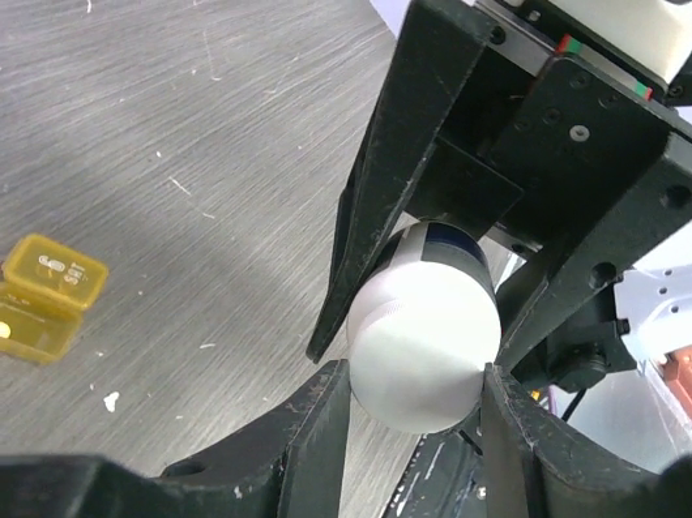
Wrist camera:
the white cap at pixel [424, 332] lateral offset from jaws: right by 0.4 centimetres
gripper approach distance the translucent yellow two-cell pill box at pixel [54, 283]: 9.2 centimetres
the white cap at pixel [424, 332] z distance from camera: 13.8 centimetres
